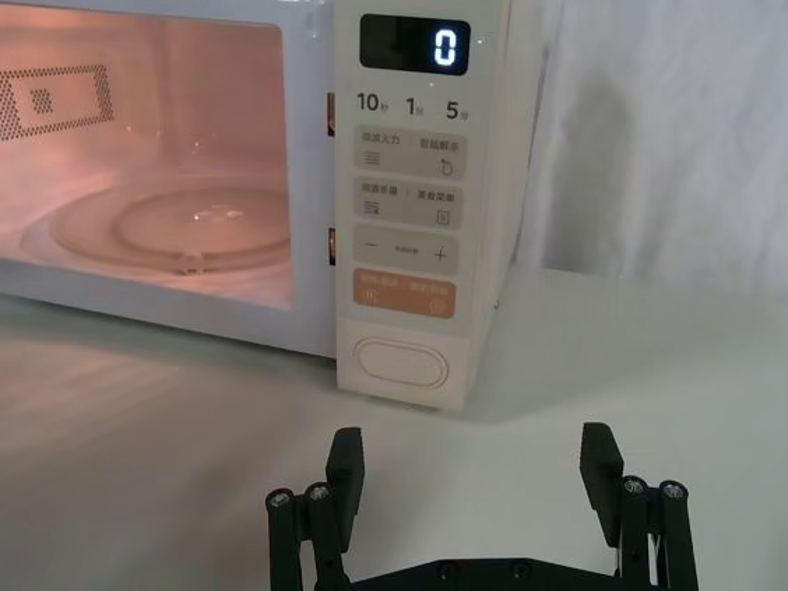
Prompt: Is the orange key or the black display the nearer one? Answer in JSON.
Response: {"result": "black display"}

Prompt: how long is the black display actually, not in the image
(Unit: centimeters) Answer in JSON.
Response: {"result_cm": 5.1}

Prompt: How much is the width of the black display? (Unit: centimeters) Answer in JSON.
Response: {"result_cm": 2.4}

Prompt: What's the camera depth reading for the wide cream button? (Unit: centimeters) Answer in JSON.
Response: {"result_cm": 32.6}

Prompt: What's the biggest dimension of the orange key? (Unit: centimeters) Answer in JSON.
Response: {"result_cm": 5.8}

